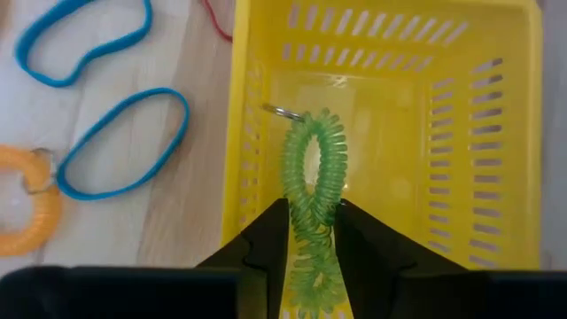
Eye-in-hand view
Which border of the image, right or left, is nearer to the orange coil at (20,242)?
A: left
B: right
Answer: A
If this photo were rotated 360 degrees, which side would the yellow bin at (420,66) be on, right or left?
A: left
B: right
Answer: B
